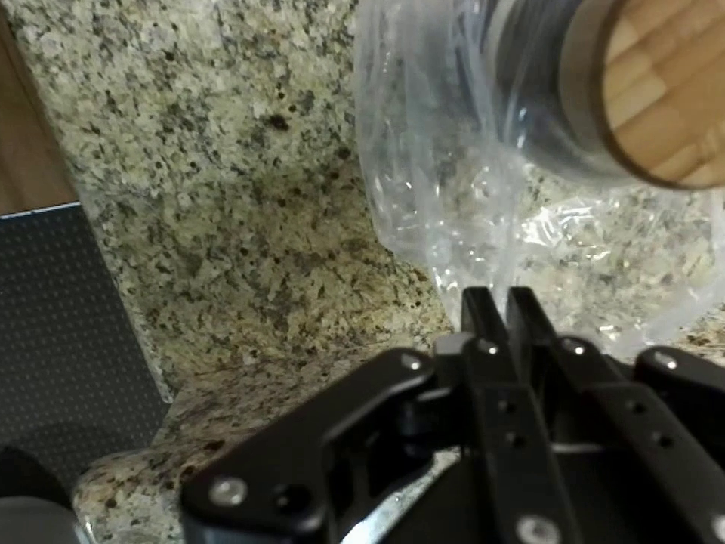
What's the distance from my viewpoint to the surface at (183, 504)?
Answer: 82 mm
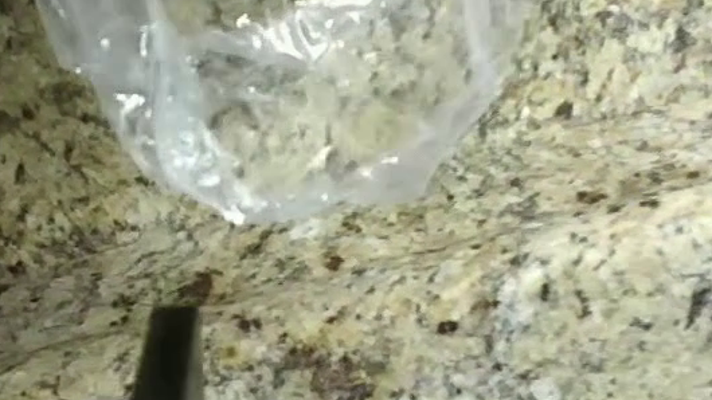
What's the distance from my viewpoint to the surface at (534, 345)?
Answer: 342 mm
